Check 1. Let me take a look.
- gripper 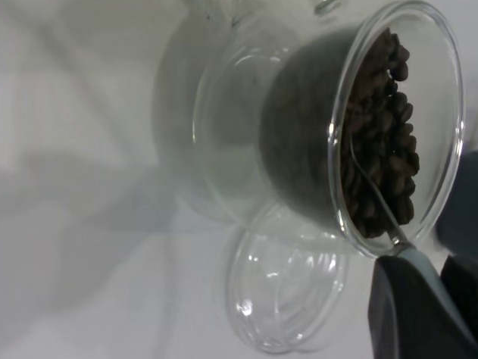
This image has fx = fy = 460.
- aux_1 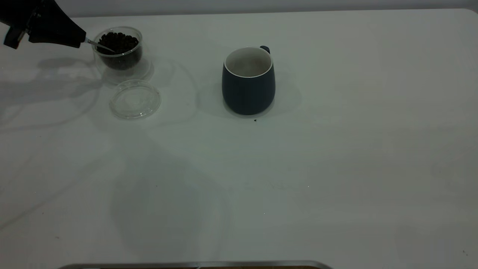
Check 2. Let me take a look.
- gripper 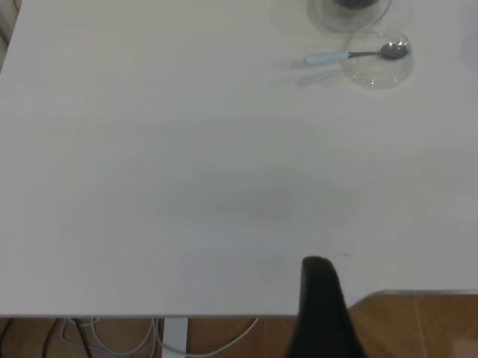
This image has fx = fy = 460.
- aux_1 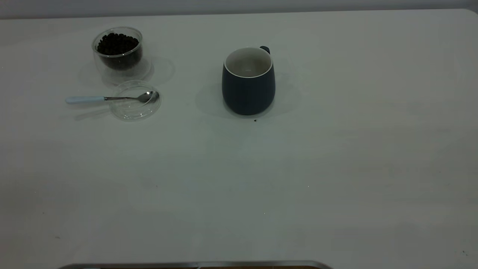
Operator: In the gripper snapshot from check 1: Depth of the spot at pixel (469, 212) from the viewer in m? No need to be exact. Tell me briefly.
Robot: Relative to the camera, the spot at pixel (469, 212) sits at a depth of 0.34 metres.
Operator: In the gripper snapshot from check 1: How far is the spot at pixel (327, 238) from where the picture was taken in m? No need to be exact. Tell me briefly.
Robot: The estimated depth of the spot at pixel (327, 238) from the camera is 0.28 metres.
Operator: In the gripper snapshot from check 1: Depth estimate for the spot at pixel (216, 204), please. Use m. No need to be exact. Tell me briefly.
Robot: Measured from the camera, the spot at pixel (216, 204) is 0.22 metres away.
